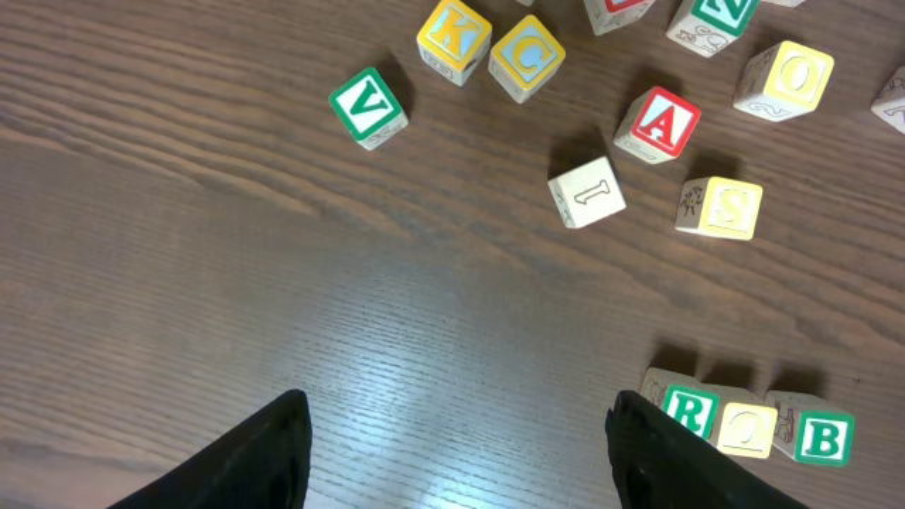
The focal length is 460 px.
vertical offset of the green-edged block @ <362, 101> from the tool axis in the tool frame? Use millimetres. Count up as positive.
38
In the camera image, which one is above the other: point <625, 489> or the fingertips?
the fingertips
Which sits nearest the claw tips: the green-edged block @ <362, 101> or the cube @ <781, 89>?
green-edged block
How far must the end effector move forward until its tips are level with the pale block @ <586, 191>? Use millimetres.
165
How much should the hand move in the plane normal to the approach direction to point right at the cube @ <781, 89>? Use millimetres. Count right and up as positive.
(172, 45)
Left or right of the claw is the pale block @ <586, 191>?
right
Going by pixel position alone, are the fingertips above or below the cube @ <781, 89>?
below
